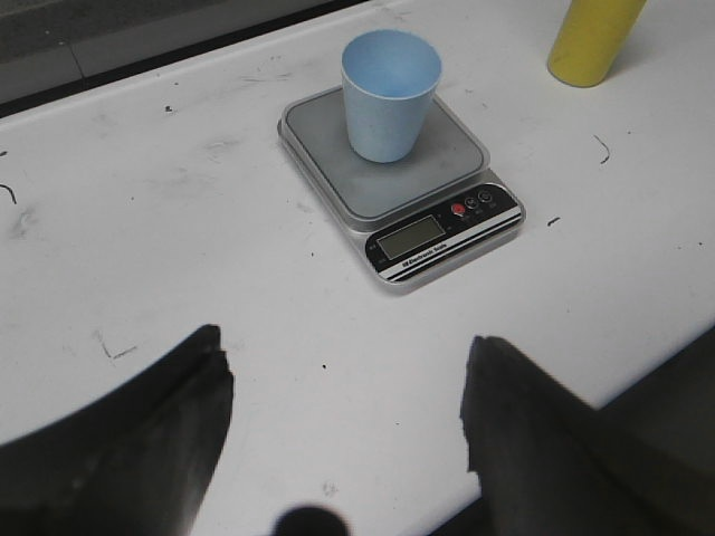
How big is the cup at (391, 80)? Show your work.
Actual size ~ 10.0 cm
Opposite edges: (391, 29), (391, 161)
Size in pixels = 161 - 29 = 132 px
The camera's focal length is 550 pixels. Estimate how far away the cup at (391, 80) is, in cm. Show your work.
Depth = focal length * actual size / size in pixels = 550 * 10.0 / 132 = 41.7 cm
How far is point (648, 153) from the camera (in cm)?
53.6
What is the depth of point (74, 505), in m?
0.062
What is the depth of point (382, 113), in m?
0.398
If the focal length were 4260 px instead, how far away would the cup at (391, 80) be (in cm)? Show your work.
Depth = focal length * actual size / size in pixels = 4260 * 10.0 / 132 = 322.7 cm
